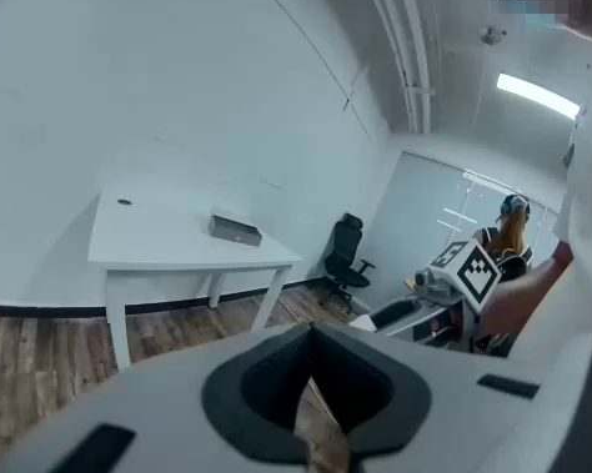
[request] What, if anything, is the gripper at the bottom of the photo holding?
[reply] The gripper does not appear to be holding anything.
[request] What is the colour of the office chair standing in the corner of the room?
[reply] Black
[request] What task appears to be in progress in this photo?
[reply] The specific task is not clear, although a gripper device with black-and-white markers is being operated in an office room.
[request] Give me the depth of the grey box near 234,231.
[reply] 0.77 meters
